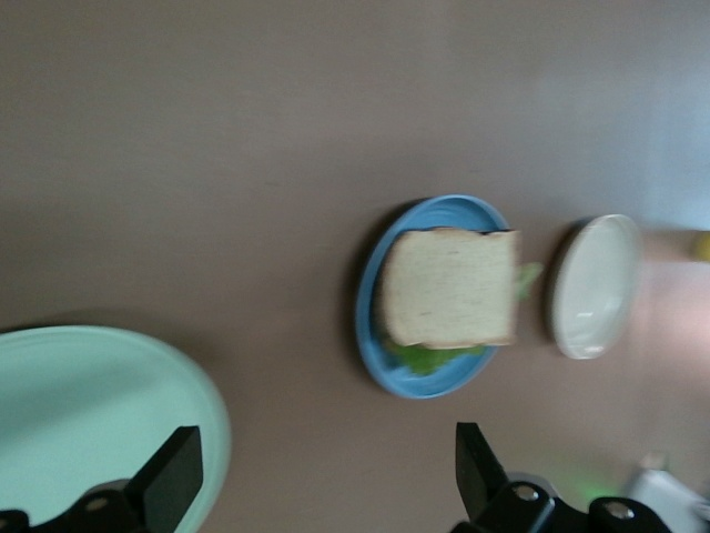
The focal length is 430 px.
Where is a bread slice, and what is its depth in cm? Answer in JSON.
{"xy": [447, 282], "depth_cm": 39.2}
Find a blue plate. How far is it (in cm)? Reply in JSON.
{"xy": [455, 210], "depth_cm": 41.3}
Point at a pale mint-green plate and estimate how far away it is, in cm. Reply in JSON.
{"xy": [94, 396], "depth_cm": 27.4}
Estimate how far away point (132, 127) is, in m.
0.267
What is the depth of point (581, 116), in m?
0.522
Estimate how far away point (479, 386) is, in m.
0.509
